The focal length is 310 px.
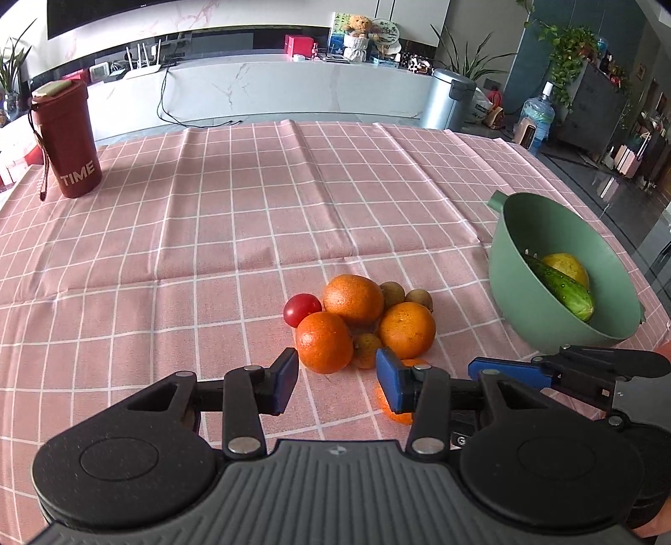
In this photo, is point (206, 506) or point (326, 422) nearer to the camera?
point (206, 506)

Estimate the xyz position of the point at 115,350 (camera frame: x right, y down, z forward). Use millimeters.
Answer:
(-180, 57, 203)

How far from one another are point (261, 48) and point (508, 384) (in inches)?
79.09

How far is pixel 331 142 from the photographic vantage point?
468 mm

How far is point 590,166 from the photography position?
2328 mm

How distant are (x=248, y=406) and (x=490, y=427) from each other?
61mm

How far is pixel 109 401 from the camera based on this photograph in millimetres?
176

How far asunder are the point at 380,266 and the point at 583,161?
11.498ft

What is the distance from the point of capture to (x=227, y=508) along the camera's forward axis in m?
0.04

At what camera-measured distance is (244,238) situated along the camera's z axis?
302 mm

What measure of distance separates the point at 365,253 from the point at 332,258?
3.4 centimetres

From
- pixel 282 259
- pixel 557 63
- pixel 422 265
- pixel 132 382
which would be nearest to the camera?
pixel 132 382

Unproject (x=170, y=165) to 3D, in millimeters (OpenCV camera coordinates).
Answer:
(-236, -161, 375)

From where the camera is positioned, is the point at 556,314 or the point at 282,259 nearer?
the point at 556,314

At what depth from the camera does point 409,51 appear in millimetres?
1612

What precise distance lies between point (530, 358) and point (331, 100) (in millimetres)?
1715

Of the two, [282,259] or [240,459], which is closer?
[240,459]

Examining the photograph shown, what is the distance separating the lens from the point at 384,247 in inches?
12.56

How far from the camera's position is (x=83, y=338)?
0.662ft

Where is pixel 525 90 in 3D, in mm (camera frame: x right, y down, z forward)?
(1659, -1666, 2003)

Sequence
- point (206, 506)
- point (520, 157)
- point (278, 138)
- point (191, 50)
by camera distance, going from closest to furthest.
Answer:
1. point (206, 506)
2. point (278, 138)
3. point (520, 157)
4. point (191, 50)

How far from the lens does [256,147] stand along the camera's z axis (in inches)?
16.89

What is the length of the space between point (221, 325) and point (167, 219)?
0.509 feet
